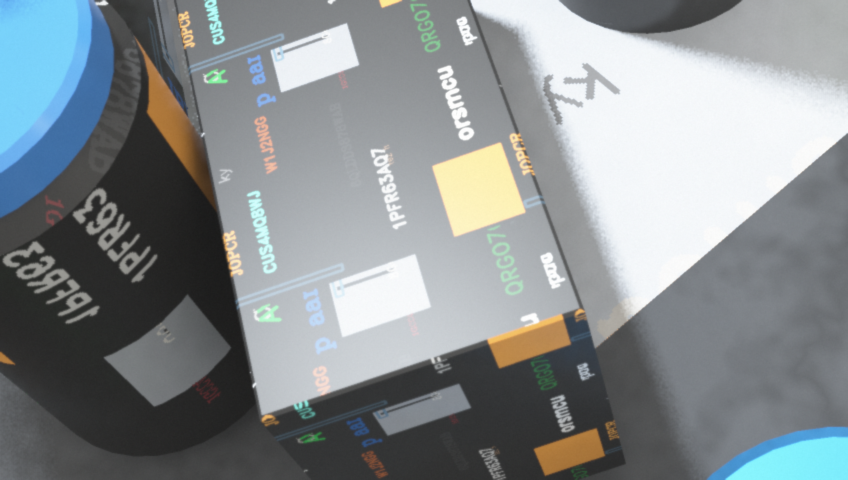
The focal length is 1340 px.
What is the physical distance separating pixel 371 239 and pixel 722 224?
12.7 centimetres

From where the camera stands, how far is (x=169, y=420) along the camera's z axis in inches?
13.90

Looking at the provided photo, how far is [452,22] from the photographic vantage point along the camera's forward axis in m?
0.31

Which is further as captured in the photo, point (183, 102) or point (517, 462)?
point (183, 102)

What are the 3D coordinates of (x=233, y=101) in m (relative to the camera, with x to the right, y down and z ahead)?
(-0.045, -0.032, 0.315)

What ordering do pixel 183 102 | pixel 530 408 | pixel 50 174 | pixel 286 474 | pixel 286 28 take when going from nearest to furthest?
pixel 50 174, pixel 530 408, pixel 286 28, pixel 286 474, pixel 183 102

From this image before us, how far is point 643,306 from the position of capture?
366mm

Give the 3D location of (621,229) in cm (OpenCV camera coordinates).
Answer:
(5.6, -0.3, 37.9)

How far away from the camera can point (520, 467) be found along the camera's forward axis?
32.9cm

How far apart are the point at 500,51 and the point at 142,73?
154 millimetres

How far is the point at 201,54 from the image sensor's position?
324mm

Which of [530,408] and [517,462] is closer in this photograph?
[530,408]

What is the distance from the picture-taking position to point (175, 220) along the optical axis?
308 mm

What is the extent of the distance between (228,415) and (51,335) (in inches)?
2.87

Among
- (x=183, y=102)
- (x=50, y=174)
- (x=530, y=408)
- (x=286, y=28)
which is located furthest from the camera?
(x=183, y=102)

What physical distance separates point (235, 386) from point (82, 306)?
69 millimetres

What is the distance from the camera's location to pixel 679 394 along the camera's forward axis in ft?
1.15

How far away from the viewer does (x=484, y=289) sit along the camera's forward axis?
0.28m

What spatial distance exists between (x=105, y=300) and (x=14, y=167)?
48mm

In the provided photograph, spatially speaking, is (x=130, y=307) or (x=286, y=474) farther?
(x=286, y=474)

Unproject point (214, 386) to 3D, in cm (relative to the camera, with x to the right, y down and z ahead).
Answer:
(-5.5, 3.8, 35.2)

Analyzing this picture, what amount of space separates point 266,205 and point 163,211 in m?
0.02

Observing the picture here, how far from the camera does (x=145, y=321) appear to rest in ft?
1.04
